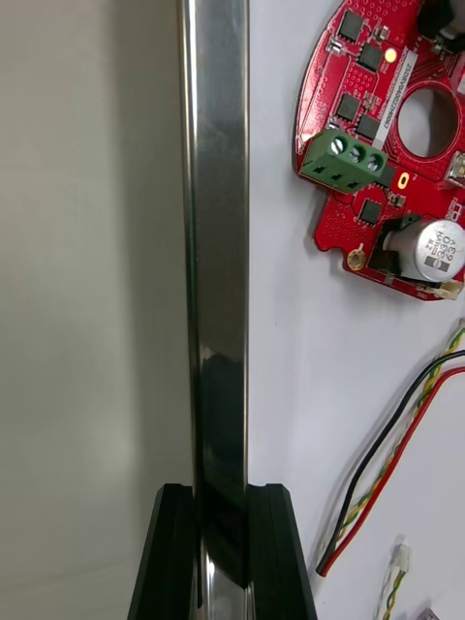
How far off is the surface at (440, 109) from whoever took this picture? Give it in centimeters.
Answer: 12.3
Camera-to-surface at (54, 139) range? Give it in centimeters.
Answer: 9.0
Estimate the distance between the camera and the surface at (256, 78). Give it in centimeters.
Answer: 10.2
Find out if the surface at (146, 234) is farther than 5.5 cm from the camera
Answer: yep
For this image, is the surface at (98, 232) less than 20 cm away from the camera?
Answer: yep
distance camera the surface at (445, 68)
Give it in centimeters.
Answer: 11.7
